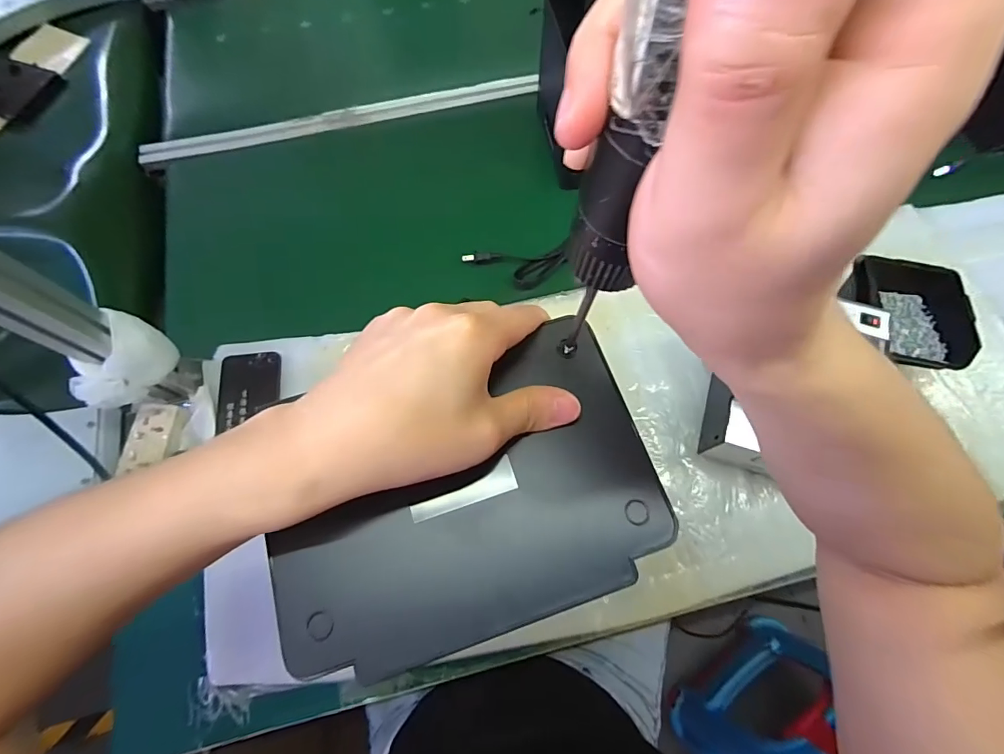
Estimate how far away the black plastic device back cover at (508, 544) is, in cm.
23.9
